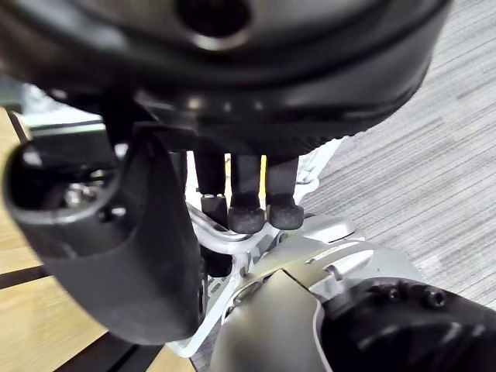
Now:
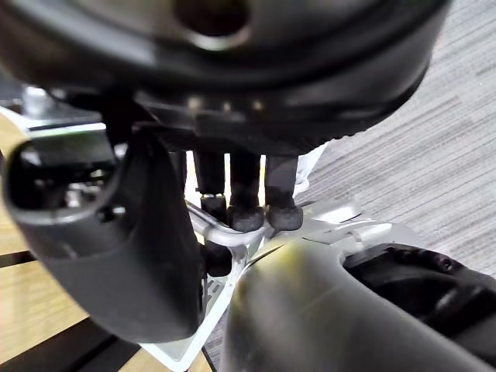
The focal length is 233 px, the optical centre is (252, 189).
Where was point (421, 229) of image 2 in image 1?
[413, 240]
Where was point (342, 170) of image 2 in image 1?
[339, 183]
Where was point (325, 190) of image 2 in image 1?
[323, 202]
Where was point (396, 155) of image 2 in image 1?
[388, 169]
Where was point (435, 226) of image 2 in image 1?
[425, 238]
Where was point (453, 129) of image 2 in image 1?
[438, 146]
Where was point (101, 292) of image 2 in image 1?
on the gripper
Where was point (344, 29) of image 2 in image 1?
on the gripper
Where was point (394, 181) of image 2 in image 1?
[387, 195]
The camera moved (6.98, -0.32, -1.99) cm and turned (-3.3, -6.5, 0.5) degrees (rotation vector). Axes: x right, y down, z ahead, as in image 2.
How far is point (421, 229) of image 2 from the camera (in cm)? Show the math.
Match in image 1: (413, 240)
Lens distortion: small
With the camera's turn undone = (413, 240) rotated by (3.3, 6.5, -0.5) degrees = (454, 228)
Parallax in x = 454 - 421 = 33 px
Pixels from centre = 454 - 252 = 202 px
Depth = (focal length * move right - pixels from centre * move ahead) / parallax = (233 * 6.98 - 202 * (-1.99)) / 33 = (1626.34 - (-401.98)) / 33 = 2028.32 / 33 = 61.5 cm
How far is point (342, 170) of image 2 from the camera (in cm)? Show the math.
Match in image 1: (339, 183)
Lens distortion: small
With the camera's turn undone = (339, 183) rotated by (3.3, 6.5, -0.5) degrees = (371, 168)
Parallax in x = 371 - 342 = 29 px
Pixels from centre = 371 - 252 = 119 px
Depth = (focal length * move right - pixels from centre * move ahead) / parallax = (233 * 6.98 - 119 * (-1.99)) / 29 = (1626.34 - (-236.81)) / 29 = 1863.15 / 29 = 64.2 cm
